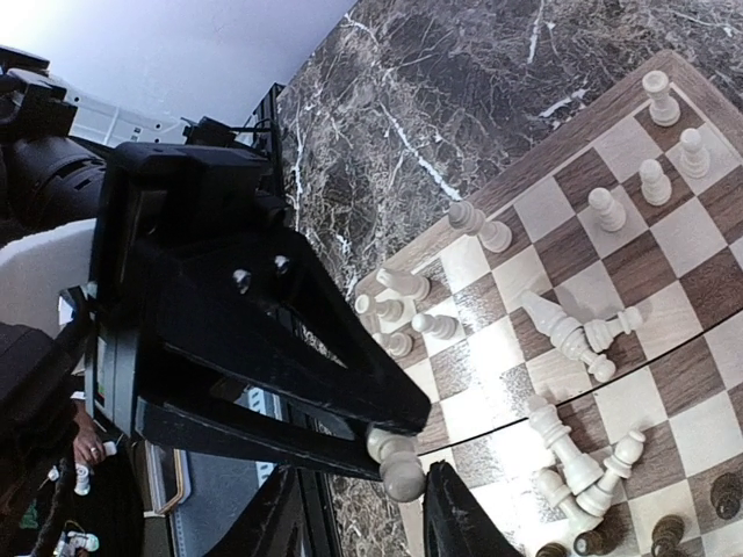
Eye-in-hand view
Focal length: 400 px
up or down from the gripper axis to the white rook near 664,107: up
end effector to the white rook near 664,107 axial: 11.0cm
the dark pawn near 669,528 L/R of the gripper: right
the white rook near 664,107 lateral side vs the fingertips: right
